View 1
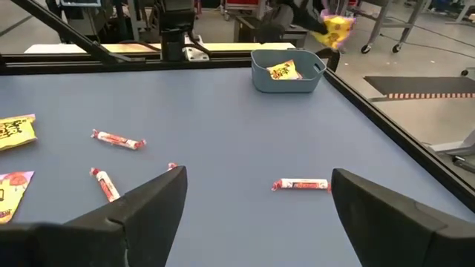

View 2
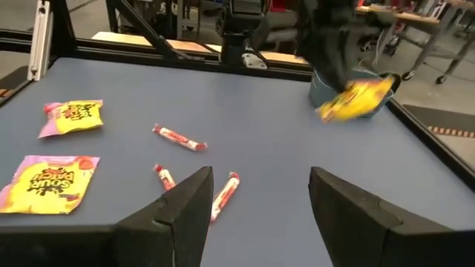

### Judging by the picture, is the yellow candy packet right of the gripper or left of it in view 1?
right

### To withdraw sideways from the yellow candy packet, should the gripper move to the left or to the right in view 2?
right

